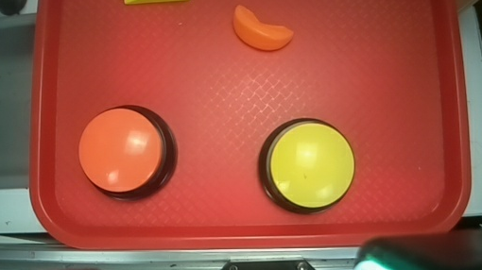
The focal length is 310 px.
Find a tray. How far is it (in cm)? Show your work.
Position in the image: (397, 87)
Edge pixels: (32, 97), (465, 97)
Span in pixels = 465 − 32 = 433 px
Physical span ≈ 41.4 cm
Depth = focal length × physical span ÷ span in pixels = 310 × 41.4 ÷ 433 = 29.6 cm
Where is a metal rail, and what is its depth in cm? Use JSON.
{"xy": [236, 257], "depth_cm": 27.6}
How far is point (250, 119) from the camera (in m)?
0.293
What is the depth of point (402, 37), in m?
0.302
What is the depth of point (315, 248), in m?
0.283
